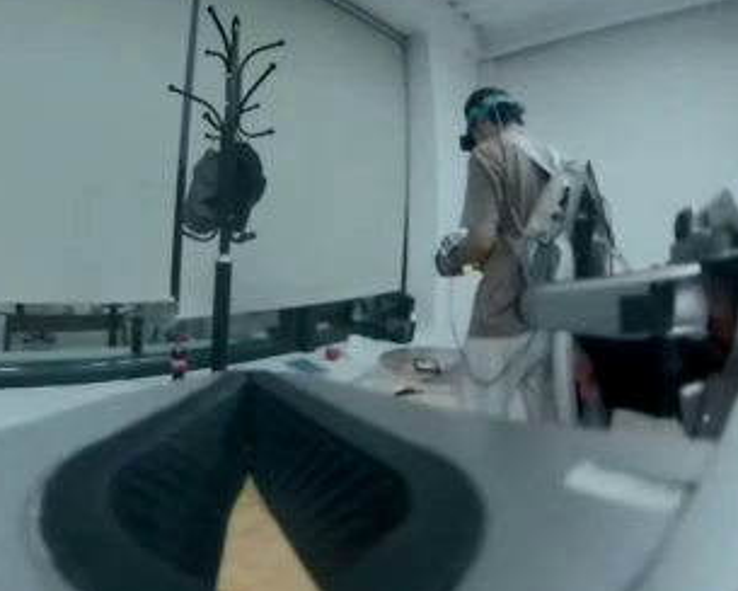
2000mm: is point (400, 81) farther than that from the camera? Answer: Yes.
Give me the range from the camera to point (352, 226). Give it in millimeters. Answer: 2163mm.
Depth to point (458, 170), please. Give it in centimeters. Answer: 271.0cm.
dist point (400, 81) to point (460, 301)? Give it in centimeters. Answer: 166.2cm.
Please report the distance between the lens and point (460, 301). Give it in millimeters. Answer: 2851mm.
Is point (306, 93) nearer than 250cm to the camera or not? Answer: Yes.
